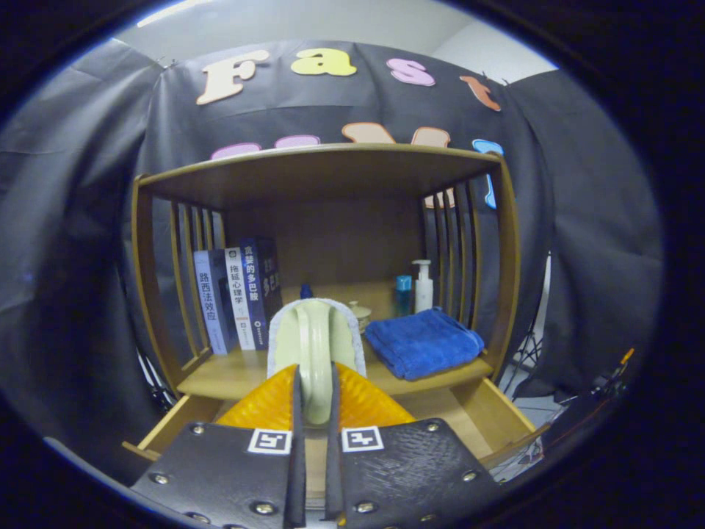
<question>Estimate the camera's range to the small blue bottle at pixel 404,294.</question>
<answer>56.2cm</answer>
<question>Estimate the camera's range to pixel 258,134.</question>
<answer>58.6cm</answer>
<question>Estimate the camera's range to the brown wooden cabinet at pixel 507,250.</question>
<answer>31.7cm</answer>
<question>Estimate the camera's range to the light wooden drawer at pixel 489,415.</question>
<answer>26.6cm</answer>
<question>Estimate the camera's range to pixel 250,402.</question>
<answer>8.2cm</answer>
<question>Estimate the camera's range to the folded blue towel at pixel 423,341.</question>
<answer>35.4cm</answer>
